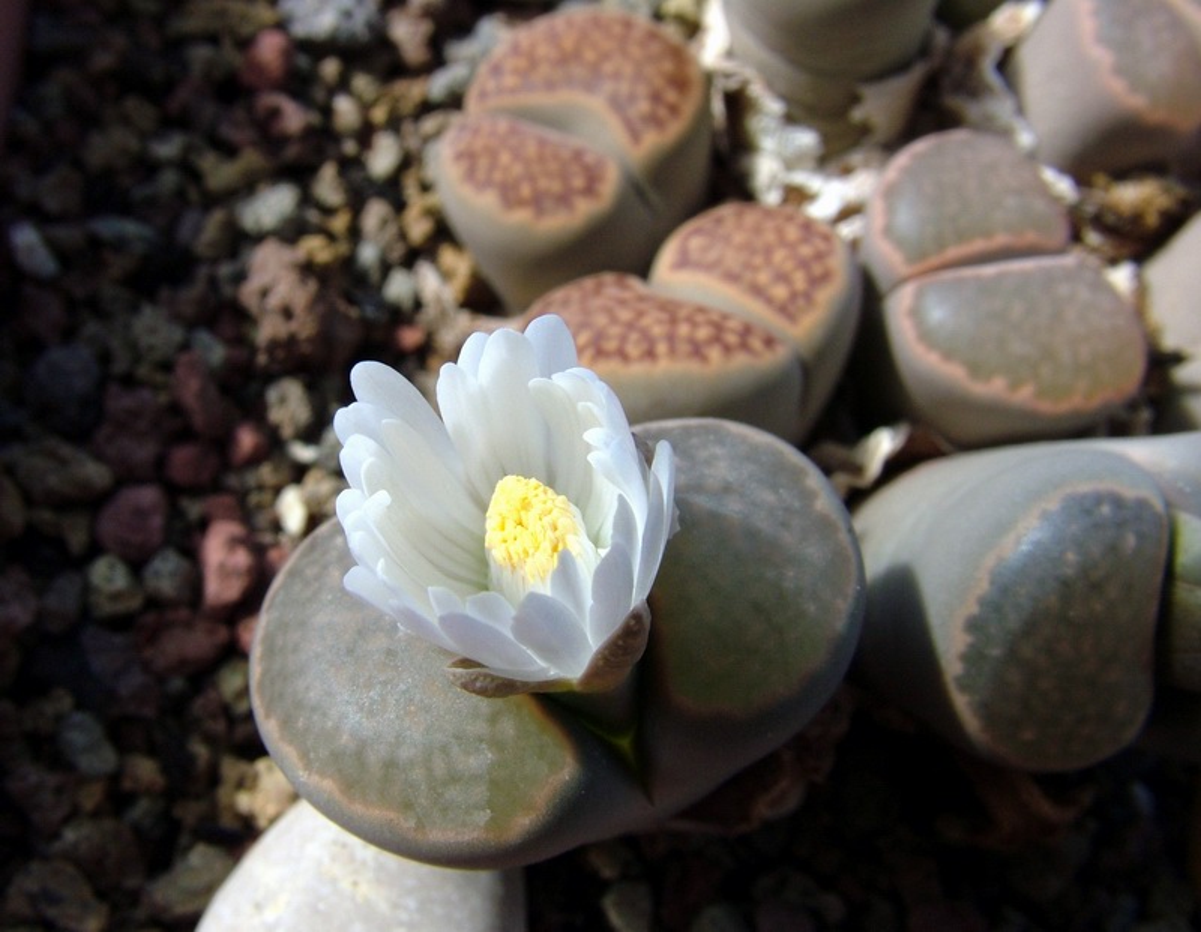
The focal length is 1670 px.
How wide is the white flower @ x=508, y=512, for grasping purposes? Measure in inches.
0.7in wide.
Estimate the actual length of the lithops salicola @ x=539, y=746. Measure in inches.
My estimate is 1.2in.
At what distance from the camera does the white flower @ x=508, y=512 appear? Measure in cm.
Its depth is about 7.7cm.
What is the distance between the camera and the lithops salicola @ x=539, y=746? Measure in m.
Depth: 0.080m.
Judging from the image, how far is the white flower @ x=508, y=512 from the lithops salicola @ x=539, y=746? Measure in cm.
~1.2cm
